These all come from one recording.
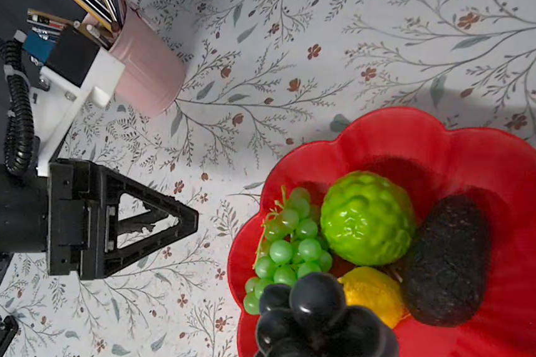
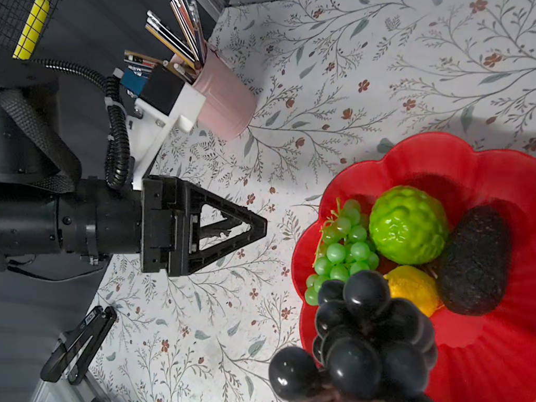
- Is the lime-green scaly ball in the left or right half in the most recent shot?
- Right
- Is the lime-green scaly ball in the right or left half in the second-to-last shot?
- Right
